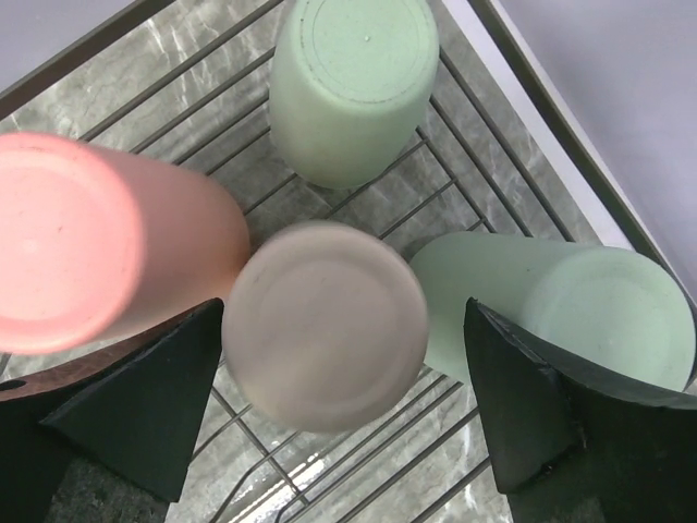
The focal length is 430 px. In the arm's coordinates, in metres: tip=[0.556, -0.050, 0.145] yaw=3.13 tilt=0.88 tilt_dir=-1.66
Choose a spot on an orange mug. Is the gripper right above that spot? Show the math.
Orange mug: pixel (117, 240)
Going straight down, the gripper lands at: (341, 312)
Gap right in the image ≈ -0.063 m
Gap up in the image ≈ 0.024 m
Image right, in the arm's axes = (cos(yaw), sin(yaw)) = (cos(3.13), sin(3.13)) = (-1.000, 0.012)
Image up, in the arm's axes = (-sin(yaw), cos(yaw)) = (-0.012, -1.000)
Move = gap right · image right + gap up · image up = -0.063 · (-1.000, 0.012) + 0.024 · (-0.012, -1.000) = (0.063, -0.025) m
Target = tip + move = (0.556, -0.050) + (0.063, -0.025) = (0.619, -0.075) m
Distance to move = √(0.063² + (-0.025)²) = 0.068 m
Lined up (within 0.02 m)? 0.068 ≥ 0.02, so no
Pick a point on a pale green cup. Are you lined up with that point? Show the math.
Pale green cup: pixel (354, 65)
Going straight down, the gripper lands at: (341, 312)
Gap right in the image ≈ 0.004 m
Gap up in the image ≈ 0.084 m
Image right, in the arm's axes = (cos(yaw), sin(yaw)) = (cos(3.13), sin(3.13)) = (-1.000, 0.012)
Image up, in the arm's axes = (-sin(yaw), cos(yaw)) = (-0.012, -1.000)
Move = gap right · image right + gap up · image up = 0.004 · (-1.000, 0.012) + 0.084 · (-0.012, -1.000) = (-0.005, -0.084) m
Target = tip + move = (0.556, -0.050) + (-0.005, -0.084) = (0.551, -0.134) m
Distance to move = √((-0.005)² + (-0.084)²) = 0.084 m
Lined up (within 0.02 m)? 0.084 ≥ 0.02, so no
